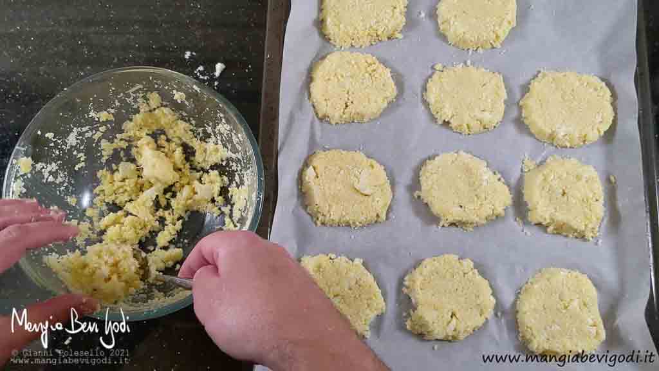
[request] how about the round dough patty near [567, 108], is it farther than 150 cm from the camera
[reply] no
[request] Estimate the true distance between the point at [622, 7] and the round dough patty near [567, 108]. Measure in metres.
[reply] ~0.10 m
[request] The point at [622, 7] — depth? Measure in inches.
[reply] 25 in, roughly.
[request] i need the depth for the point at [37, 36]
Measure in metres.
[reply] I'd say 0.69 m.
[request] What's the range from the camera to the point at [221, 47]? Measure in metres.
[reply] The camera is 0.68 m from the point at [221, 47].
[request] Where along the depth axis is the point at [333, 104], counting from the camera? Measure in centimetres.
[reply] That's 65 cm.
